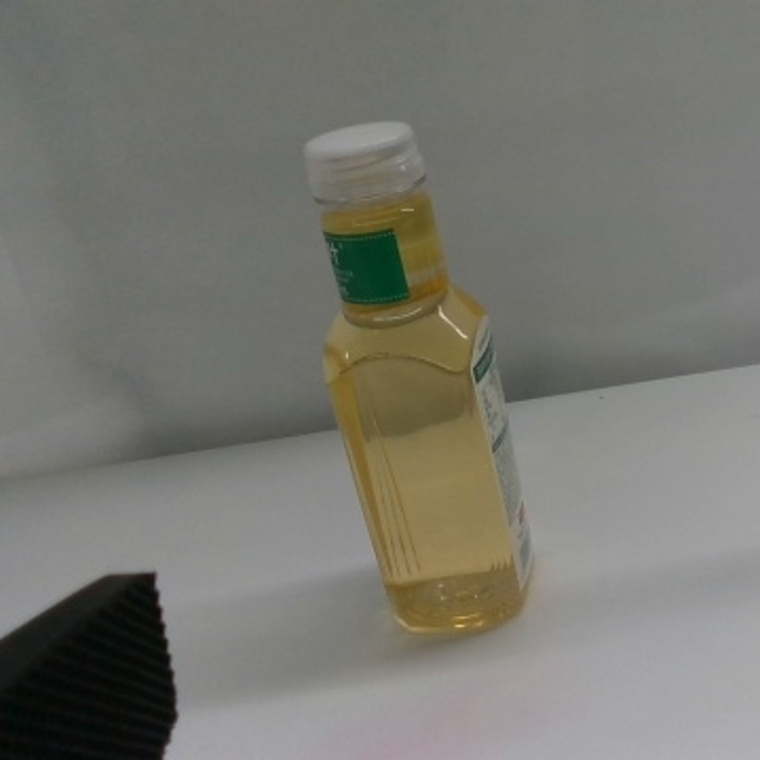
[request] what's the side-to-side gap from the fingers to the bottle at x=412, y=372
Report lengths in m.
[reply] left: 0.048
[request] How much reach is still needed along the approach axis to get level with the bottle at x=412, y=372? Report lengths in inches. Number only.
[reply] 8.4
